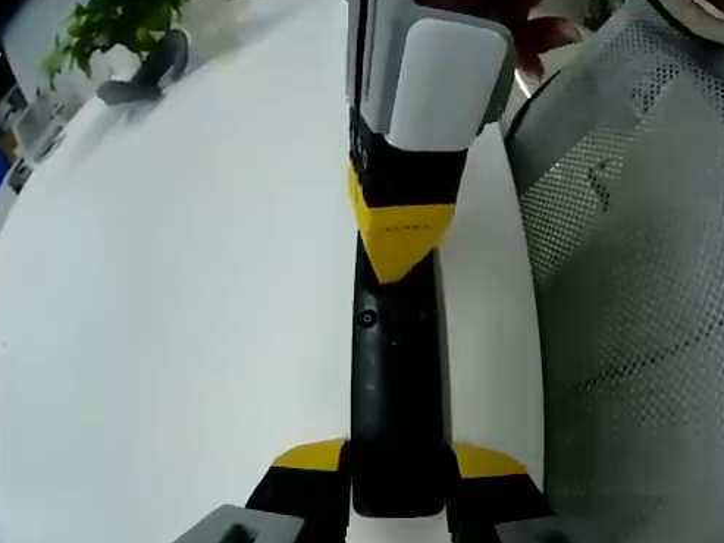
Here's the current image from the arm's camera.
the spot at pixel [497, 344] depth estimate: 13 cm.
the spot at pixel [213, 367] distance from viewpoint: 15 cm.
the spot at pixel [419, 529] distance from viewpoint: 10 cm.
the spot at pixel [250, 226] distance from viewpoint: 19 cm.
